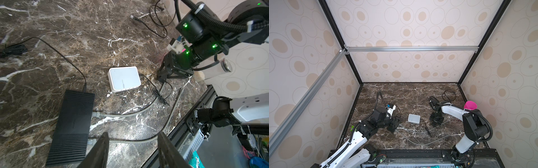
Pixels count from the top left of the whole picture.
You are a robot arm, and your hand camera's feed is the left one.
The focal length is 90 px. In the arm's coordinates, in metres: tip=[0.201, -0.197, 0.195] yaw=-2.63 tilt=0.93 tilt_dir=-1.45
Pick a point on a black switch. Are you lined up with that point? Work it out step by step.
Black switch: pixel (72, 123)
Where the gripper would land if it went straight down: (98, 129)
Error right in the image: about -0.061 m
Error up in the image: about 0.012 m
Image right, in the arm's axes = (cos(yaw), sin(yaw)) = (cos(-2.63), sin(-2.63)) = (-0.872, -0.490)
Image up, in the arm's axes = (-sin(yaw), cos(yaw)) = (0.490, -0.872)
Move = error right * image right + error up * image up = -0.061 * (-0.872, -0.490) + 0.012 * (0.490, -0.872) = (0.059, 0.019) m
Goal = tip + move = (0.201, -0.197) + (0.059, 0.019) = (0.260, -0.178) m
Distance to move = sqrt(0.059^2 + 0.019^2) = 0.062 m
Lined up (within 0.02 m)? 0.062 >= 0.02, so no
